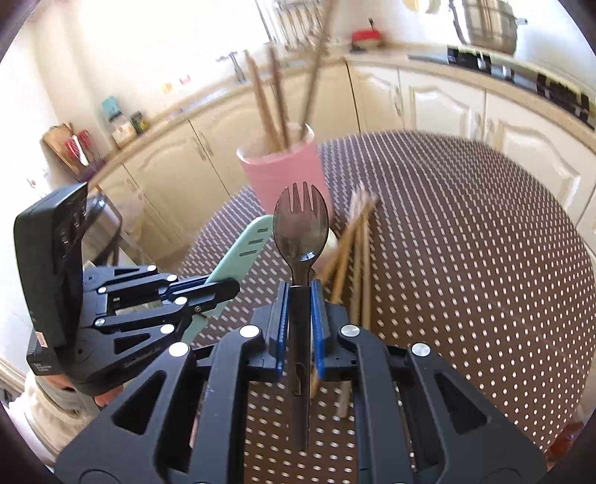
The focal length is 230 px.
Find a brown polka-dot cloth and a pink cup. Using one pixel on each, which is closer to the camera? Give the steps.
Brown polka-dot cloth: at (483, 273), depth: about 17.0 cm
Pink cup: at (274, 172), depth: about 20.7 cm
Comparison: 17.0 < 20.7
Closer: brown polka-dot cloth
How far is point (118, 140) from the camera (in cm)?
107.4
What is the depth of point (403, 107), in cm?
79.8
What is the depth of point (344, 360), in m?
0.069
